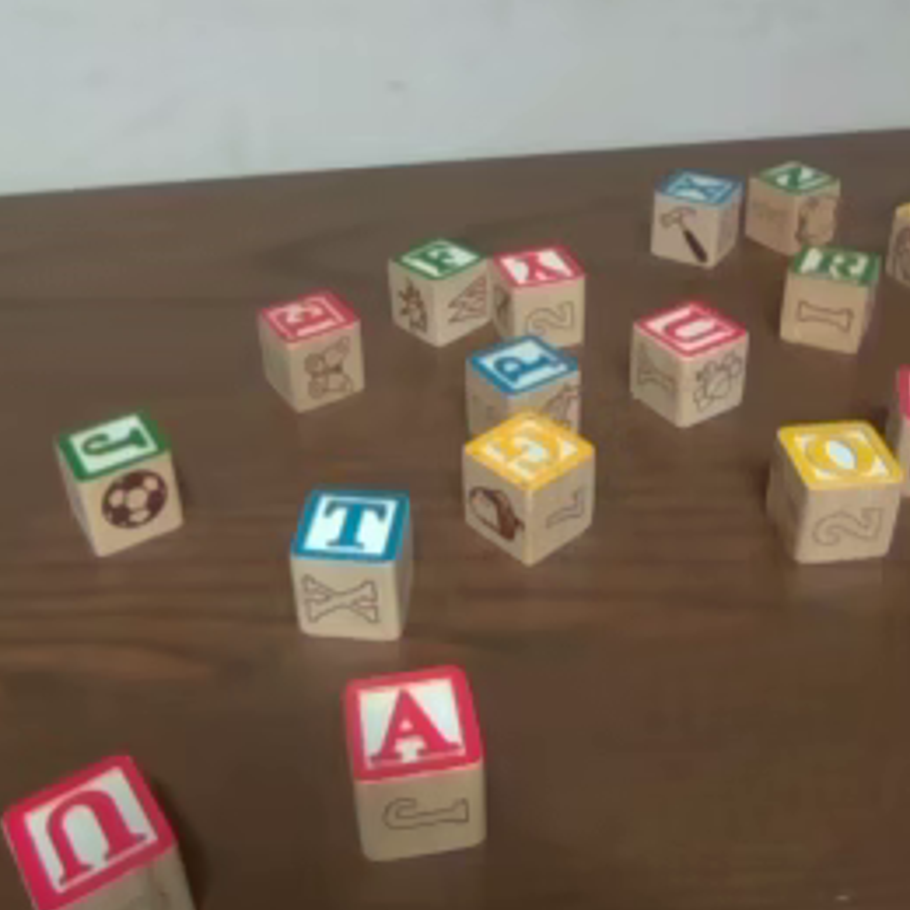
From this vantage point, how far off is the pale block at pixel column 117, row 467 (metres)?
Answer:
0.351 m
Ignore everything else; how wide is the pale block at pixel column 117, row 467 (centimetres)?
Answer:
3.2 cm
